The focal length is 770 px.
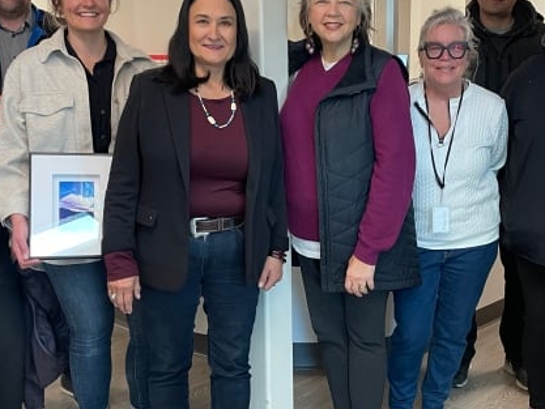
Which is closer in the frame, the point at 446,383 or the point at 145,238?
the point at 145,238

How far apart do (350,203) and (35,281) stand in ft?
3.46

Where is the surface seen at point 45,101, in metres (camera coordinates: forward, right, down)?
(2.18, -0.63, -0.29)

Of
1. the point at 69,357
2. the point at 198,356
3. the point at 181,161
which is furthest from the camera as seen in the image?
the point at 198,356

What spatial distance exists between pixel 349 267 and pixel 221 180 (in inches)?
17.7

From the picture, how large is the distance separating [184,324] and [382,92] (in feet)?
2.77

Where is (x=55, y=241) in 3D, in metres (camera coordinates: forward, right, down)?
(2.16, -0.60, 0.10)

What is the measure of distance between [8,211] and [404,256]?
44.6 inches

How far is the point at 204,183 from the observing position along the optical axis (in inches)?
79.6

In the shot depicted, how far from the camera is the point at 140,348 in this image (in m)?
2.47

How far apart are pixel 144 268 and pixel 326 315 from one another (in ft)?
2.00

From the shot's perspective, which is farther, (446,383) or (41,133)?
(446,383)

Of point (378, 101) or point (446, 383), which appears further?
point (446, 383)

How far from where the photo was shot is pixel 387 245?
2.16 meters

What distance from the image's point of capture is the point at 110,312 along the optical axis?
7.86ft

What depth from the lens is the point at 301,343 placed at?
3.30m

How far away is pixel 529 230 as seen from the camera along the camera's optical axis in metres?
2.33

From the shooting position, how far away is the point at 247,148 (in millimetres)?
2015

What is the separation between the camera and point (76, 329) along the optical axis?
2.36m

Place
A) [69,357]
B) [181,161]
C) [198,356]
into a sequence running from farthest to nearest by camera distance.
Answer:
1. [198,356]
2. [69,357]
3. [181,161]

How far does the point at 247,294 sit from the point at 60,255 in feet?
1.73

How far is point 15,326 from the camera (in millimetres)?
2360

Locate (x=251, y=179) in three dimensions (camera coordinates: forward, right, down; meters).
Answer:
(2.02, -0.05, -0.07)
